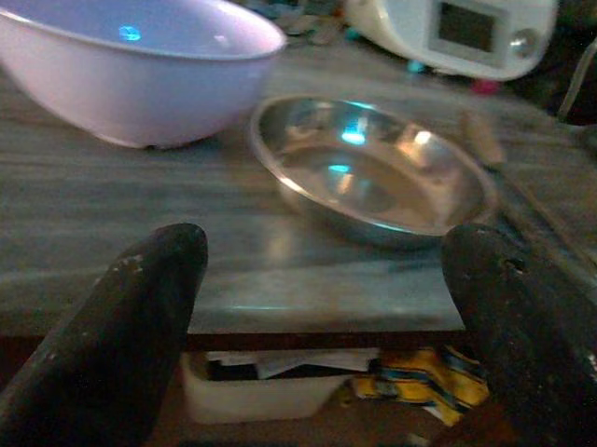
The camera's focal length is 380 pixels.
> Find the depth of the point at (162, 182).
approx. 18.6 centimeters
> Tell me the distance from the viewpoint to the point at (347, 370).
approx. 71.5 centimeters
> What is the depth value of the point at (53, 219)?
approx. 15.3 centimeters
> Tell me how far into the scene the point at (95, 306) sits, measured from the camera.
approx. 6.3 centimeters
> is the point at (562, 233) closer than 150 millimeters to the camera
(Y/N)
N
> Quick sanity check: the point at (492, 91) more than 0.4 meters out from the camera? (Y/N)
Y
